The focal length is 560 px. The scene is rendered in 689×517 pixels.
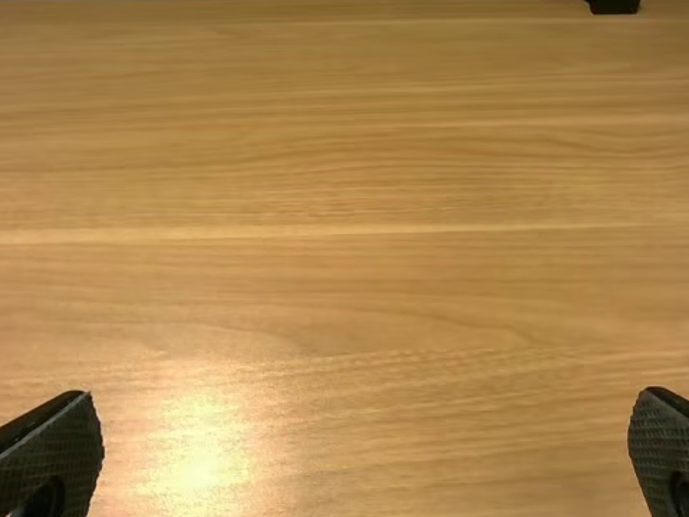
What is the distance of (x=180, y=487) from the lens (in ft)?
0.698

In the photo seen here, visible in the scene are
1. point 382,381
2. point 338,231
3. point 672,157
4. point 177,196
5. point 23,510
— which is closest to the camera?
point 23,510

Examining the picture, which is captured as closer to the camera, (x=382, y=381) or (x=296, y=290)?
(x=382, y=381)

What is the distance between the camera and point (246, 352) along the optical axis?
255mm

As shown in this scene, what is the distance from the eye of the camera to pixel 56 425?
75mm

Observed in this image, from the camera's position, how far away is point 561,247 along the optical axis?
0.301 metres

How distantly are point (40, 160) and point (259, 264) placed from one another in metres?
0.177

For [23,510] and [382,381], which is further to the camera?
[382,381]

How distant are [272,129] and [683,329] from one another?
272 millimetres

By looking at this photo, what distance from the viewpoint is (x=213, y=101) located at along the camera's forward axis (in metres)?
0.411

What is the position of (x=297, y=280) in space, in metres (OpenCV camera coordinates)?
(-0.023, 0.011, 0.286)

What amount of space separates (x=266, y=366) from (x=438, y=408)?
0.076m

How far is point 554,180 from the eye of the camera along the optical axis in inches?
13.51

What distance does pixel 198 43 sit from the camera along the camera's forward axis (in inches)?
18.91

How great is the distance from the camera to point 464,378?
24.5 cm

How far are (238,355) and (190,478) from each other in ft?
0.185

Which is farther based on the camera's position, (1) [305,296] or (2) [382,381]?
(1) [305,296]

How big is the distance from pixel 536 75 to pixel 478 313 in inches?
10.20

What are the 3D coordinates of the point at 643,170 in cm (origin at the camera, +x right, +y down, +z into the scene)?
(19.1, -5.6, 35.0)

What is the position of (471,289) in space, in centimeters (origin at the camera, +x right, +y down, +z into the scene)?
(6.4, 1.5, 28.1)

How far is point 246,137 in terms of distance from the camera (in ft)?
1.241

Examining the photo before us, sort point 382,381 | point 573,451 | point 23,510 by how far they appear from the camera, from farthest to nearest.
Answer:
point 382,381
point 573,451
point 23,510

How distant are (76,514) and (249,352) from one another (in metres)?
0.180
